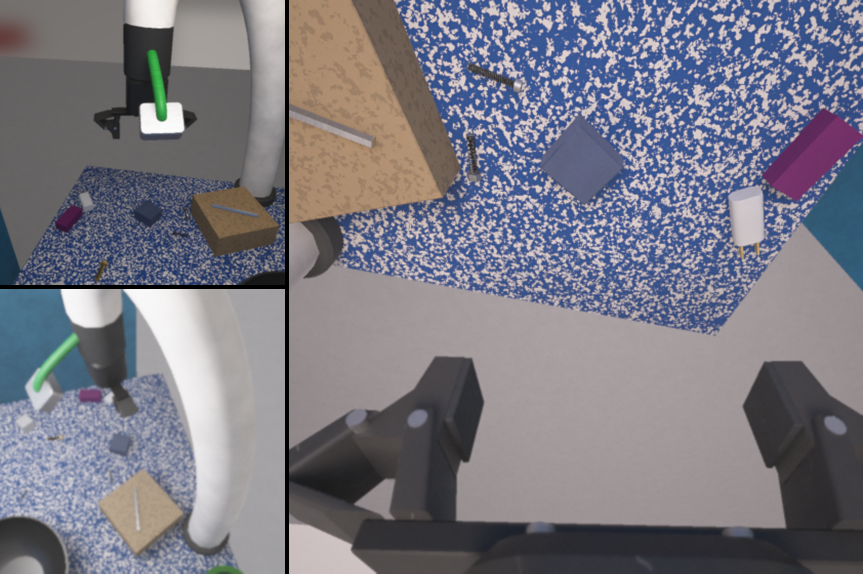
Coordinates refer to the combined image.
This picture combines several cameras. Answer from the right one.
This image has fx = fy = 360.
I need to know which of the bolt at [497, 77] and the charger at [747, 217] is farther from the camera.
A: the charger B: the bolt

A

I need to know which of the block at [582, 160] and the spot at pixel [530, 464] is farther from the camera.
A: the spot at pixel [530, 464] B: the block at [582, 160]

A

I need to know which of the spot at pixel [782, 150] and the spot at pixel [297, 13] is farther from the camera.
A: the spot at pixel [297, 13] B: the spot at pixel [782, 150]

B

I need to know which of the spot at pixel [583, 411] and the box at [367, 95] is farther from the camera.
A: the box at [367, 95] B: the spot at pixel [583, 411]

B

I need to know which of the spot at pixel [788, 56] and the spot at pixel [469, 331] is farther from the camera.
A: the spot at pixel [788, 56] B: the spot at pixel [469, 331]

B

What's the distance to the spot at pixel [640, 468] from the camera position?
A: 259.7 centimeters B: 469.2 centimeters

A

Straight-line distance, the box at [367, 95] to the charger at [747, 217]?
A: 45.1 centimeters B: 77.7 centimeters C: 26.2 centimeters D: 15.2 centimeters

C

